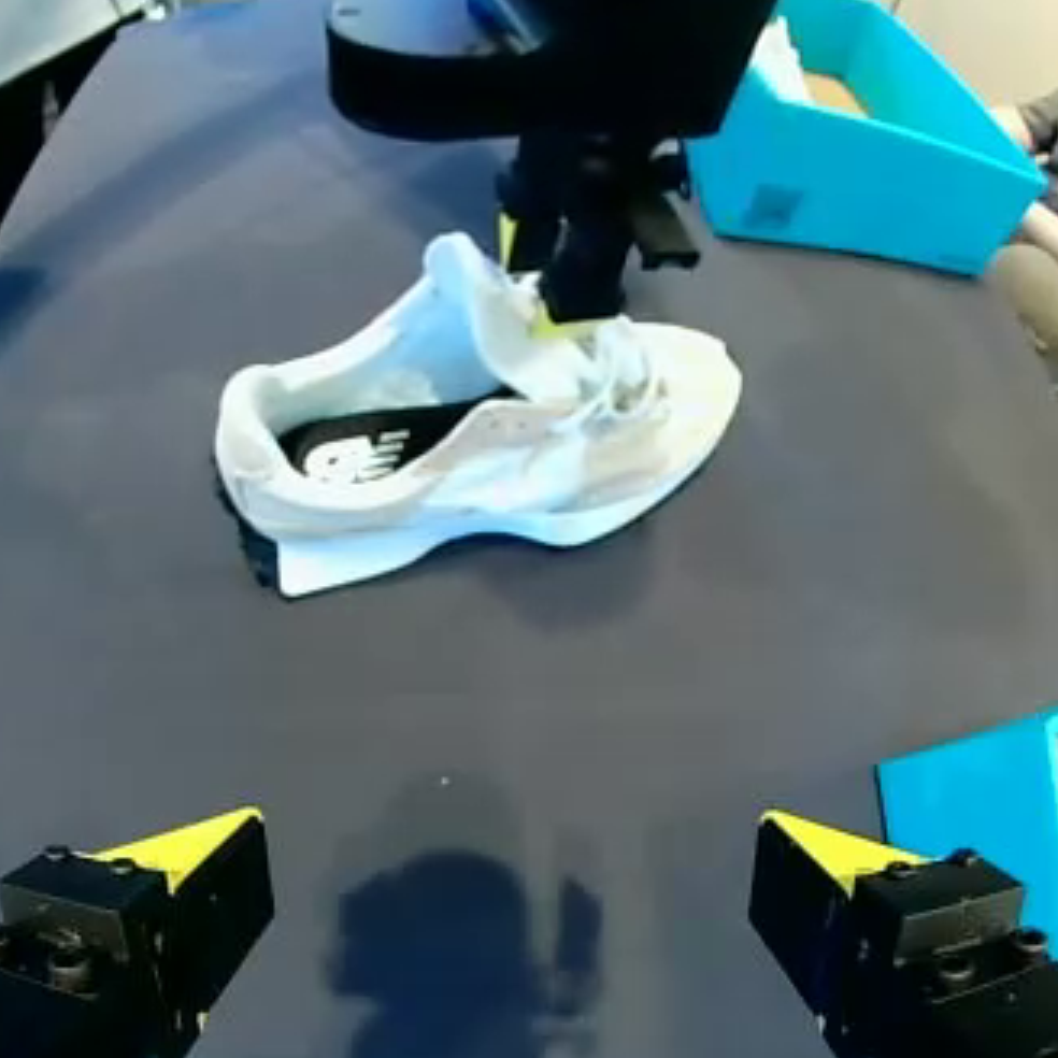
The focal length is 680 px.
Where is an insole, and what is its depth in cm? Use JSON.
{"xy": [356, 446], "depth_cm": 33.9}
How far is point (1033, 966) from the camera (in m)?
0.056
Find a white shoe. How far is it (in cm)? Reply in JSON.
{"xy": [601, 414], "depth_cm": 31.3}
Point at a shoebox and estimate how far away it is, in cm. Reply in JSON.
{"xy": [878, 162], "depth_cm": 39.2}
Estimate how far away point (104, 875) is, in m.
0.072
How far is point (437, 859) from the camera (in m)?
0.315
